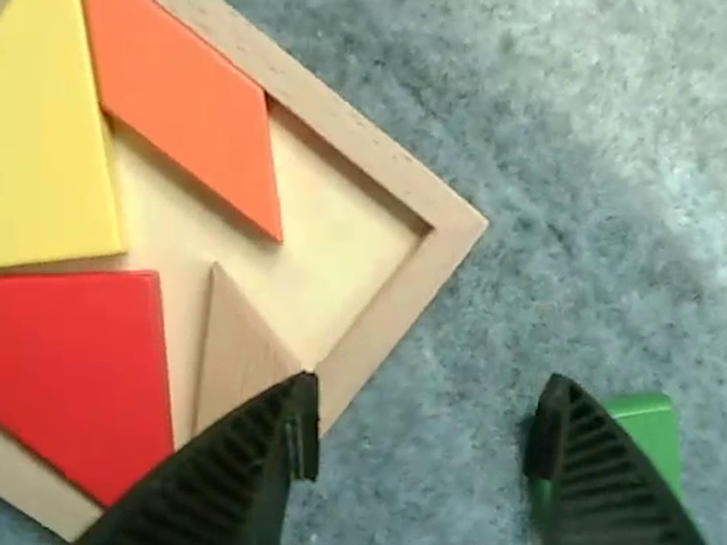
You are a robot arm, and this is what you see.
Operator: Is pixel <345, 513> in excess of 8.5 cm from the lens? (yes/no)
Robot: yes
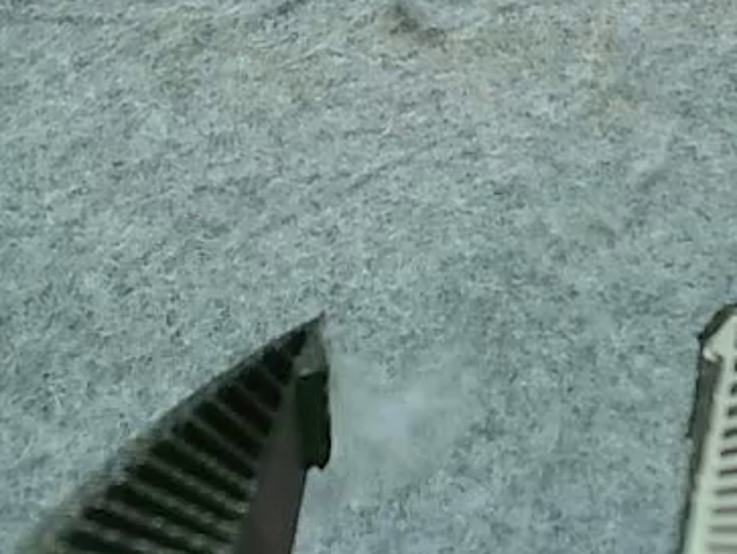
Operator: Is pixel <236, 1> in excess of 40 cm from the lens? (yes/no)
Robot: no
